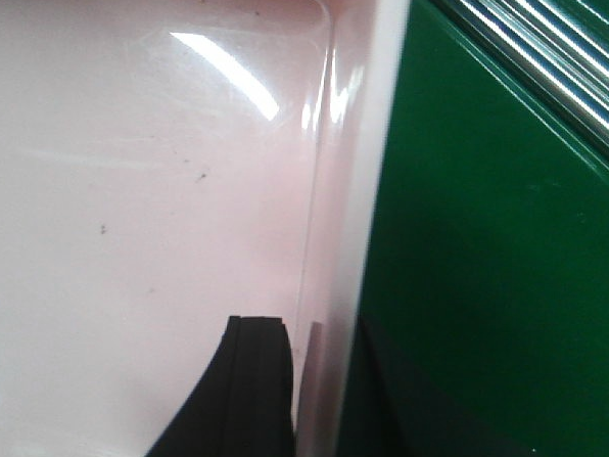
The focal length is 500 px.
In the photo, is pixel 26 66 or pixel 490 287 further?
pixel 490 287

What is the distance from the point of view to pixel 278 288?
22.3 centimetres

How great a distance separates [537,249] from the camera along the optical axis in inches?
13.22

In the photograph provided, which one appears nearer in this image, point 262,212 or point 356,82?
point 356,82

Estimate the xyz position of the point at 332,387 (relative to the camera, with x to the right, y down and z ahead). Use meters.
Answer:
(0.005, 0.028, 0.090)

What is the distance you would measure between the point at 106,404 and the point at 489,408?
0.231 metres

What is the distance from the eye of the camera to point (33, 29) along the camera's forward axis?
194 millimetres

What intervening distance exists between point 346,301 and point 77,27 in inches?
5.74

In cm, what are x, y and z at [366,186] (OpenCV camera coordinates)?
(2.7, -1.8, 22.2)

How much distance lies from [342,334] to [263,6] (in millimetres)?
138

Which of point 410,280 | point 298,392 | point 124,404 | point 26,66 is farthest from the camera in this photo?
point 410,280

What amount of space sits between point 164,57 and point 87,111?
4.1 centimetres

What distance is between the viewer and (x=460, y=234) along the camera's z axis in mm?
338

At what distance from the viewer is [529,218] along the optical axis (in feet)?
1.112

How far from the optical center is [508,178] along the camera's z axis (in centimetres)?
34.3

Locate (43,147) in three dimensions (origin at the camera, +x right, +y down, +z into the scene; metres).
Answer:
(-0.113, -0.035, 0.218)

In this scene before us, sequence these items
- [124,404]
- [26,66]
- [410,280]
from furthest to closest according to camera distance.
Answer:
[410,280] > [124,404] > [26,66]

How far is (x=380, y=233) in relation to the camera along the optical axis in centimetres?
33.3

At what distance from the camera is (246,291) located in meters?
0.228

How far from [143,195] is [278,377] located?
0.162 m

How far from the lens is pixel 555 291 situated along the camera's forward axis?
1.092ft

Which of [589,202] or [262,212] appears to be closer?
[262,212]

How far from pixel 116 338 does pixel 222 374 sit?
173 millimetres
